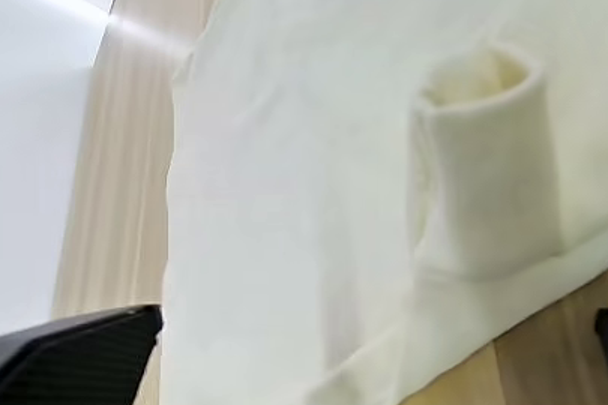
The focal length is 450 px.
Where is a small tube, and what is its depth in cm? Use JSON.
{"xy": [485, 167], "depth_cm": 8.5}
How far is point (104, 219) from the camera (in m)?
0.49
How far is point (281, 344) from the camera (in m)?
0.18
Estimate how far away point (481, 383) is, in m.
0.11
